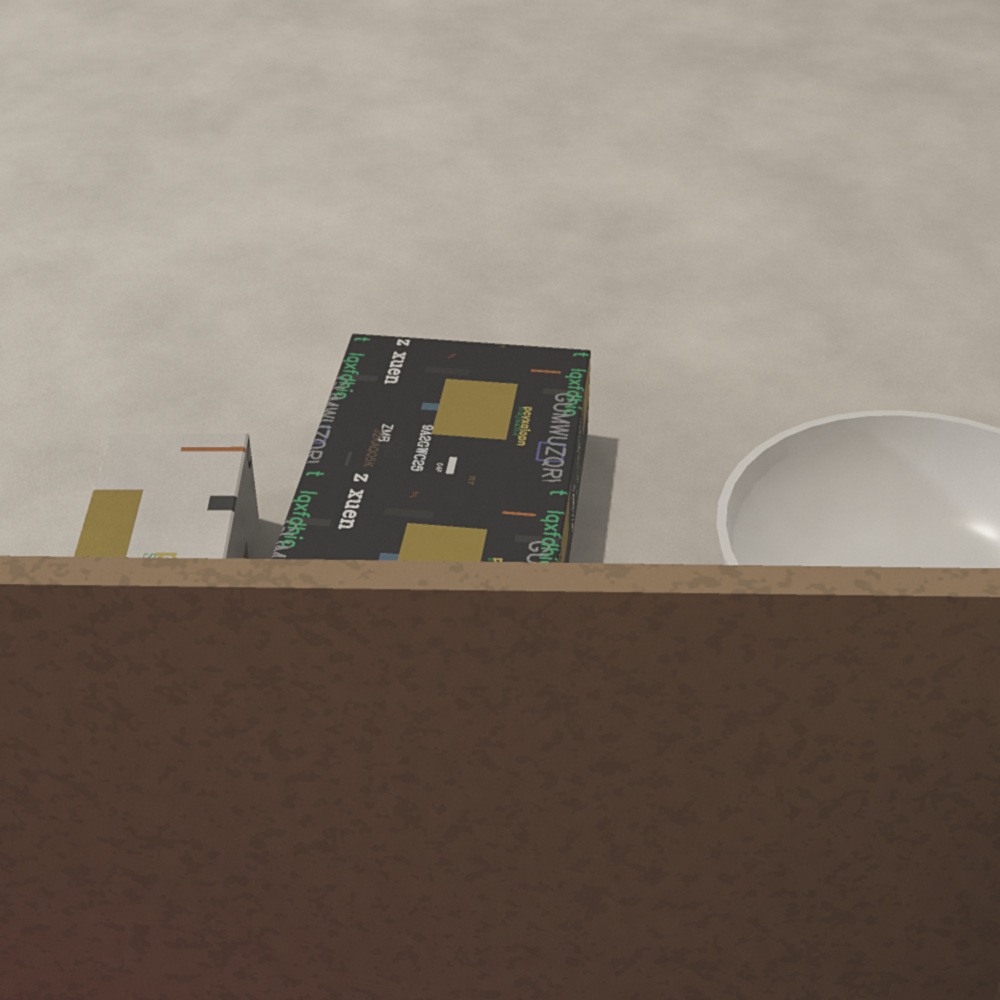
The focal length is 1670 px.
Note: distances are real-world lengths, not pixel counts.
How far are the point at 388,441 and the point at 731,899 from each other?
0.309 meters

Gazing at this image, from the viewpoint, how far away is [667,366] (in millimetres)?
657

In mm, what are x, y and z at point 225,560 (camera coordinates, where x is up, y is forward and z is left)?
(-8, 232, 38)

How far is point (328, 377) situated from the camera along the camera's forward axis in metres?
0.651

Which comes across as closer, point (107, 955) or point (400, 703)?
point (400, 703)

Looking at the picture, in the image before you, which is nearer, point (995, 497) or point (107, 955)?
point (107, 955)

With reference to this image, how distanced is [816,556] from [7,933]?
0.345 metres

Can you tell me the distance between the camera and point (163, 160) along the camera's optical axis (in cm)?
79.2

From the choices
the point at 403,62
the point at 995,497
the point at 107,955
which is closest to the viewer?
the point at 107,955

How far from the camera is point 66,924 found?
275mm

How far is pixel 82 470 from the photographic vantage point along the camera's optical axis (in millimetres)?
606

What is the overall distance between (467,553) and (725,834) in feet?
0.852

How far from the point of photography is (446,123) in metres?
0.821

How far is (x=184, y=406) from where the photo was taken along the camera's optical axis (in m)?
0.636

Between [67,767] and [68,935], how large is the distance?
4.2 cm

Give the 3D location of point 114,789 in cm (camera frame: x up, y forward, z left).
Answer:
(-4.4, 25.4, 5.9)

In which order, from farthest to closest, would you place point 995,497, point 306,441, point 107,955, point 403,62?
point 403,62 → point 306,441 → point 995,497 → point 107,955

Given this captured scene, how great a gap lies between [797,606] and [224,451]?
13.85 inches

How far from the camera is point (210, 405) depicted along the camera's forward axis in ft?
2.090

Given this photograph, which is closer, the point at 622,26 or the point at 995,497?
the point at 995,497

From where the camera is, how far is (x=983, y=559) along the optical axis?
56.0 centimetres

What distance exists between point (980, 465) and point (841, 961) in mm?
326

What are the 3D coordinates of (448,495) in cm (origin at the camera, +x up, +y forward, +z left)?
(0.1, 53.3, 1.6)
